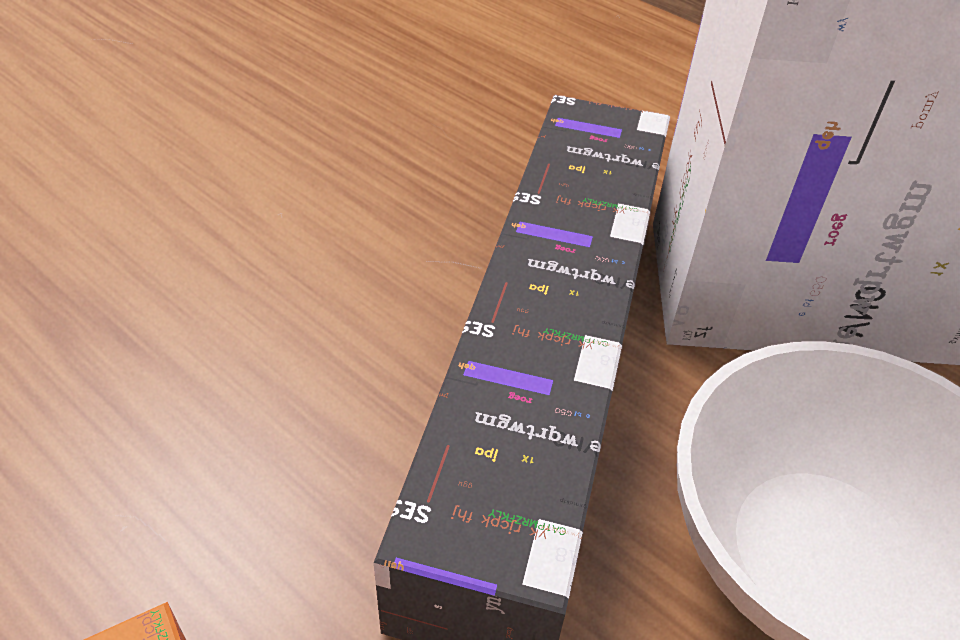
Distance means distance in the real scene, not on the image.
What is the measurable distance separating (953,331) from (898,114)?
0.277 ft

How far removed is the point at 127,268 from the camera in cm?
28.6

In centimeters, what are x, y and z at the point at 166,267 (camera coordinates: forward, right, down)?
(28.7, -10.3, -1.7)

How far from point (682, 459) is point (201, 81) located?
26.4 cm

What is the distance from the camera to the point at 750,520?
225mm

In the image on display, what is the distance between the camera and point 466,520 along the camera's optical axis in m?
0.186

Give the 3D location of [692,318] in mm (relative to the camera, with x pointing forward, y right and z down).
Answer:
(262, 64, 0)

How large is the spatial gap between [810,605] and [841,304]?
89 mm

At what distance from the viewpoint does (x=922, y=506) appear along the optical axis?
0.225 metres

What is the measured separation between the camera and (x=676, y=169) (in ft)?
0.903

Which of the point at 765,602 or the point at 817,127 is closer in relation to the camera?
the point at 765,602

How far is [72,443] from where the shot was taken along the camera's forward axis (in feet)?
0.783

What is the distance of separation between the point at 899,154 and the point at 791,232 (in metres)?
0.033

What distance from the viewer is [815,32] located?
0.637 feet

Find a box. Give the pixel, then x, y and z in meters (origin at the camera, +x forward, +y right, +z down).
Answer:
(526, 393), at (0.211, 0.011, 0.018)

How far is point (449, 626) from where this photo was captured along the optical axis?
192mm

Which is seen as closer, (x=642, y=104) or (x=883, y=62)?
(x=883, y=62)
